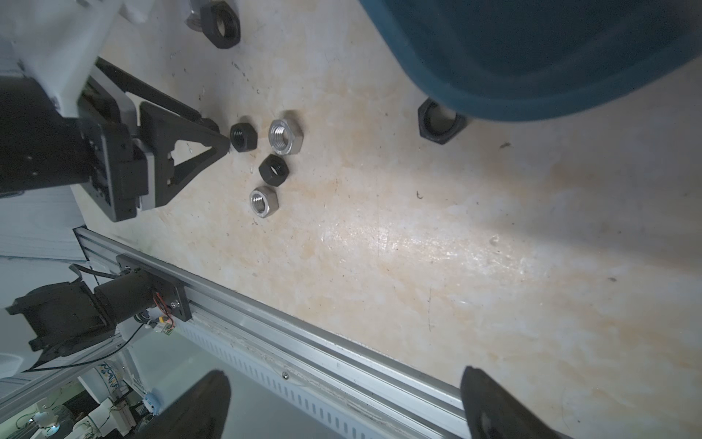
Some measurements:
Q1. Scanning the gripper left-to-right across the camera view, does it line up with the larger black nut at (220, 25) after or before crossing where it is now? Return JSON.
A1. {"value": "before"}

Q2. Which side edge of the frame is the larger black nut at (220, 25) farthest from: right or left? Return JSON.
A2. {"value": "right"}

